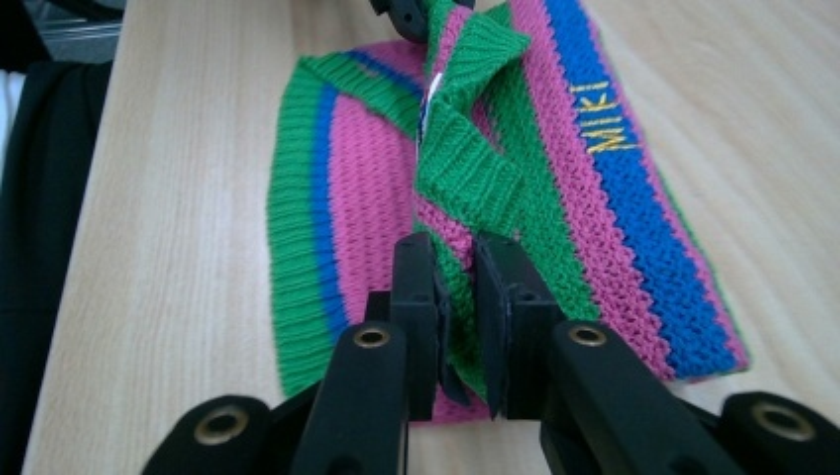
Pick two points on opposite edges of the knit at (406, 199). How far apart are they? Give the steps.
True span ≈ 13.1 cm
Edge pixels: (269, 209), (660, 183)
Apparent span = sqrt((660 - 269)^2 + (209 - 183)^2) = 392 px
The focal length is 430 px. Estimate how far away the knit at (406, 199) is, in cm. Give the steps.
Distance = focal length * true span / apparent span = 430 * 13.1 / 392 = 14.4 cm
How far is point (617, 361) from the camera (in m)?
0.06
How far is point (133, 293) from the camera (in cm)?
15.0
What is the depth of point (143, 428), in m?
0.13
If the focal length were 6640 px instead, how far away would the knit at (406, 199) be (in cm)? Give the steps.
Distance = focal length * true span / apparent span = 6640 * 13.1 / 392 = 221.9 cm
